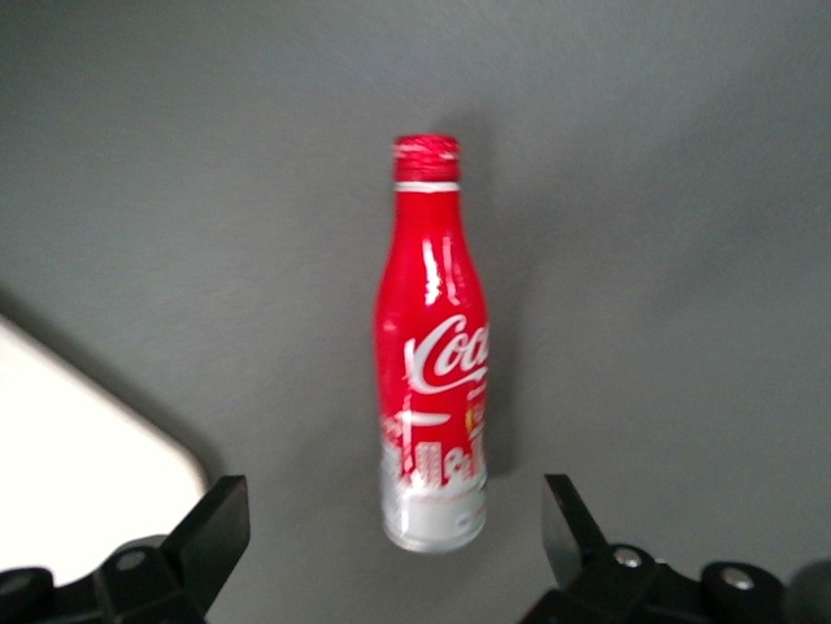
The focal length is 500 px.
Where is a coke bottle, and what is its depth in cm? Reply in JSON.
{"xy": [434, 351], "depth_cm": 18.7}
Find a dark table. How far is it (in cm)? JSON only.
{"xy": [675, 259], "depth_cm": 23.7}
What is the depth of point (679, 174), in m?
0.227
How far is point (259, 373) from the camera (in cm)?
26.1
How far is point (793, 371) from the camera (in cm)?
24.9
